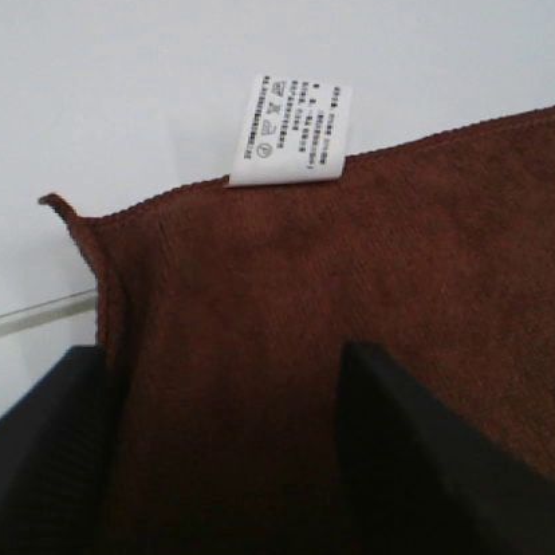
gripper-frame in-plane fingertip move to the white tag: 14mm right and 26mm up
gripper advance to level with the white tag: 65mm
